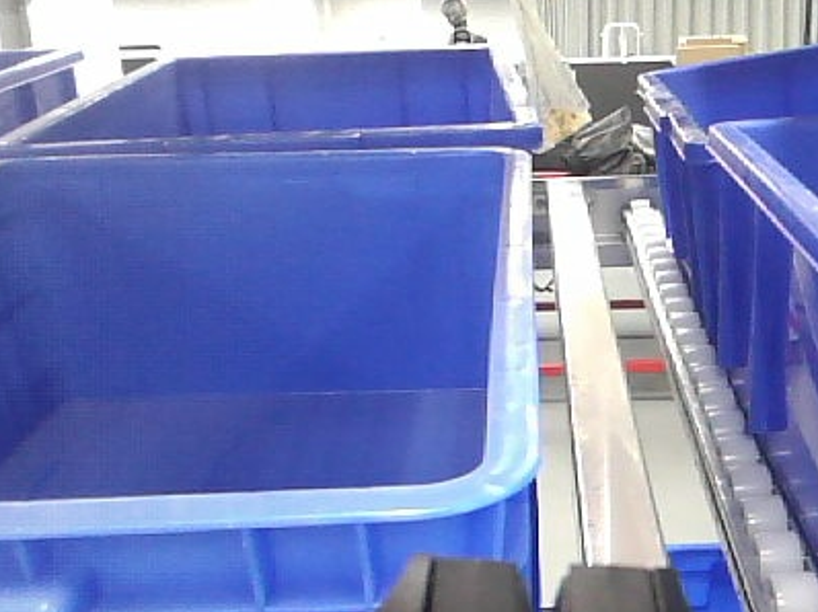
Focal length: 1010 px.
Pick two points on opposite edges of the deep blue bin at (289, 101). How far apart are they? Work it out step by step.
Physical size ≈ 33.6 cm
Edges: (68, 105), (522, 98)
Size in the image = √((522 - 68)² + (105 - 98)²) = 454 px
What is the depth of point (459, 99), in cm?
101.0
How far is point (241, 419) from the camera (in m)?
0.62
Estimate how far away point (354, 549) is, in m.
0.23
